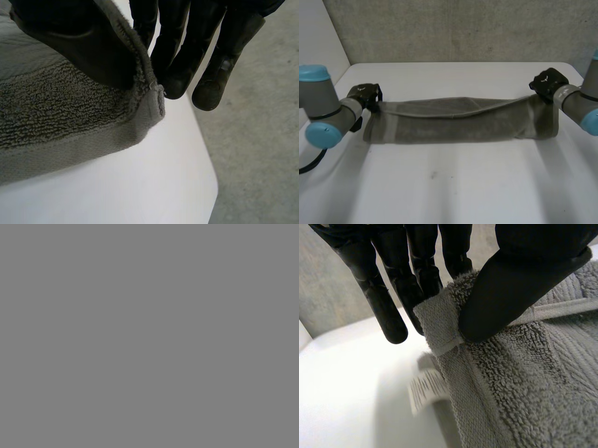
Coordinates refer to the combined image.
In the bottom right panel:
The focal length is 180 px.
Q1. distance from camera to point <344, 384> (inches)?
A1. Close to 10.4 in.

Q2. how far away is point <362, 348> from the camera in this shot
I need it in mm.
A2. The camera is 356 mm from point <362, 348>.

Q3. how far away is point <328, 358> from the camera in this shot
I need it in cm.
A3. It's roughly 36.0 cm from the lens.

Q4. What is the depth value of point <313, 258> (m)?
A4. It's roughly 0.457 m from the lens.

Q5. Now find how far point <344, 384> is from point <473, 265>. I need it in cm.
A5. Just about 48.3 cm.

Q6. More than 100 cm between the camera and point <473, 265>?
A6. No

